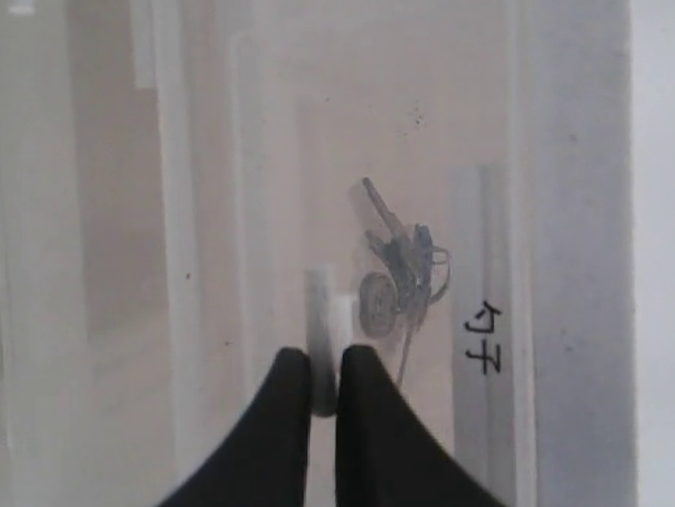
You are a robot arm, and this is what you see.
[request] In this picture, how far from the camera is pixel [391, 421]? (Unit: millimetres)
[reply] 92 mm
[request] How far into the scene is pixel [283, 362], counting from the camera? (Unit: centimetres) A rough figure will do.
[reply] 11 cm
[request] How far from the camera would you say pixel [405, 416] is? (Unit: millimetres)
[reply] 94 mm
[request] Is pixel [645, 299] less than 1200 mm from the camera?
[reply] yes
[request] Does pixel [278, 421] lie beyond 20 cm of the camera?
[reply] no
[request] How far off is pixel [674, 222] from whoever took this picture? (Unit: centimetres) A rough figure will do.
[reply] 51 cm
